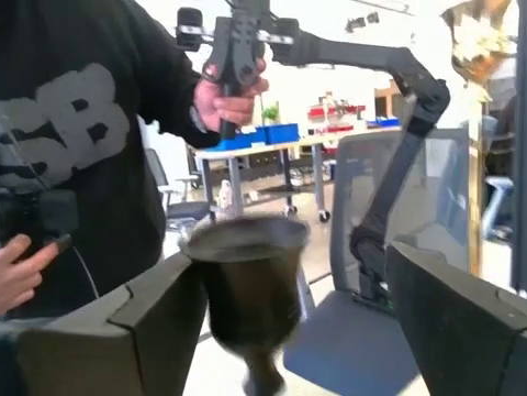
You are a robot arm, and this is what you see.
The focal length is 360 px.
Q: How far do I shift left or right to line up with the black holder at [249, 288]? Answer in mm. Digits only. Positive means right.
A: -15
